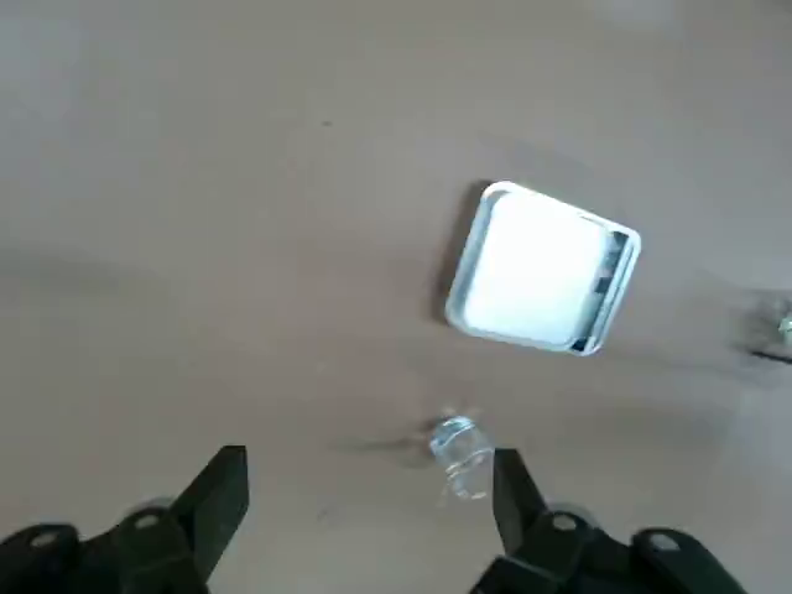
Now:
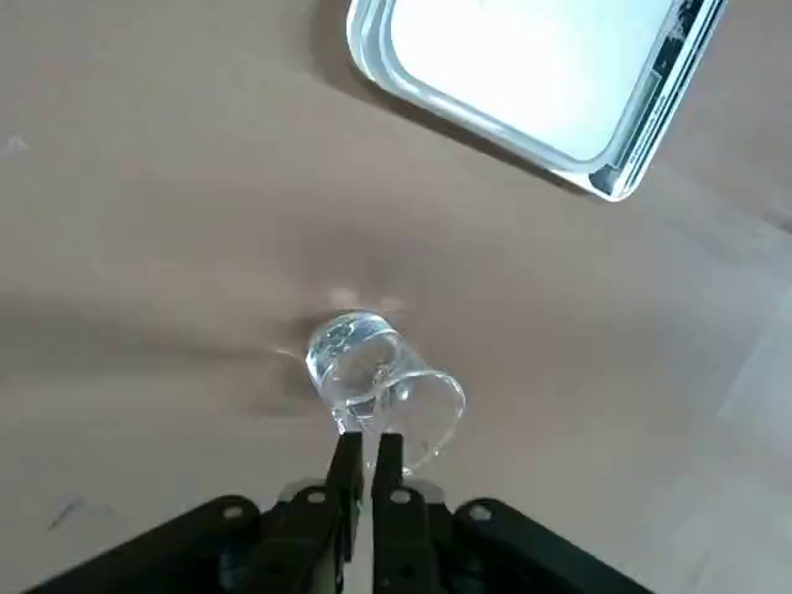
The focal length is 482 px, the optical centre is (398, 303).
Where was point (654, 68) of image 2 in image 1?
[595, 292]
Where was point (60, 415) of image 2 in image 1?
[327, 467]
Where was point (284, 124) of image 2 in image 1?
[420, 342]
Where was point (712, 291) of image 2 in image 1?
[678, 391]
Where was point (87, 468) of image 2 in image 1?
[334, 492]
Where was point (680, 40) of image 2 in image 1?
[610, 277]
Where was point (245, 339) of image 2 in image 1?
[401, 433]
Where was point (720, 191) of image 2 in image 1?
[668, 333]
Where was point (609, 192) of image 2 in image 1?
[582, 350]
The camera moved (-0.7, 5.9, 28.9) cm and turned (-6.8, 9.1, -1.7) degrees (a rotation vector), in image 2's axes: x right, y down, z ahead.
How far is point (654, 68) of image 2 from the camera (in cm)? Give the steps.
Match in image 1: (595, 292)
Lens distortion: small
Corrected for the turn = (595, 292) rotated by (6.8, -9.1, 1.7) degrees = (513, 241)
Disparity in y = 241 - 68 = 173 px
Pixels from centre = 241 - 303 = -62 px
Depth = (focal length * move down - pixels from centre * move ahead) / disparity = (482 * 5.9 - (-62) * 28.9) / 173 = (2843.8 - (-1791.8)) / 173 = 4635.6 / 173 = 26.8 cm
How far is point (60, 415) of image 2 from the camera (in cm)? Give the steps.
Match in image 1: (327, 467)
Lens distortion: small
Corrected for the turn = (327, 467) rotated by (6.8, -9.1, 1.7) degrees = (246, 407)
Disparity in x = 246 - 60 = 186 px
Pixels from centre = 246 - 398 = -152 px
Depth = (focal length * move right - pixels from centre * move ahead) / disparity = (482 * (-0.7) - (-152) * 28.9) / 186 = (-337.4 - (-4392.8)) / 186 = 4055.4 / 186 = 21.8 cm
